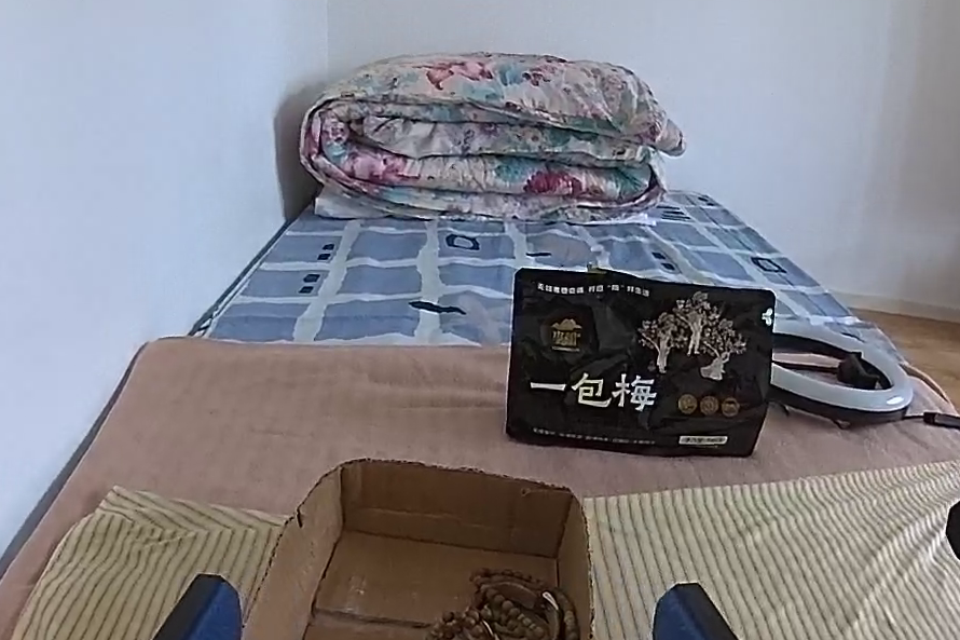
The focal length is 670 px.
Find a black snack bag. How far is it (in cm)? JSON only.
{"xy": [639, 364], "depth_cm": 55.5}
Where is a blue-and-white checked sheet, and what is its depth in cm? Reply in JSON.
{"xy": [332, 281], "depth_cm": 96.6}
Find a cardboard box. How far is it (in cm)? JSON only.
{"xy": [381, 549], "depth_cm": 45.0}
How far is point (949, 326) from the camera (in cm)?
175.0
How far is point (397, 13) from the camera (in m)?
1.461
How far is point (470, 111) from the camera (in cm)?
114.9
